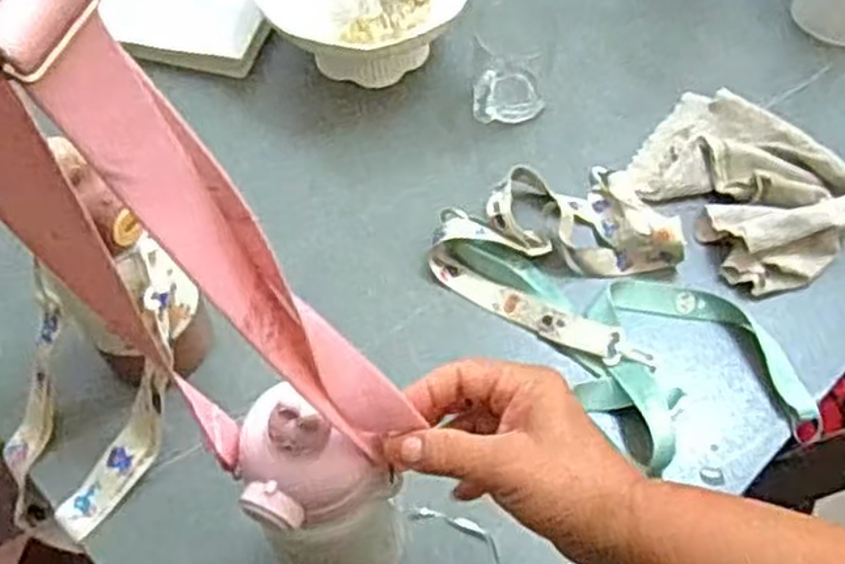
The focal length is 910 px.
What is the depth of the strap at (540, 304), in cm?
72.6
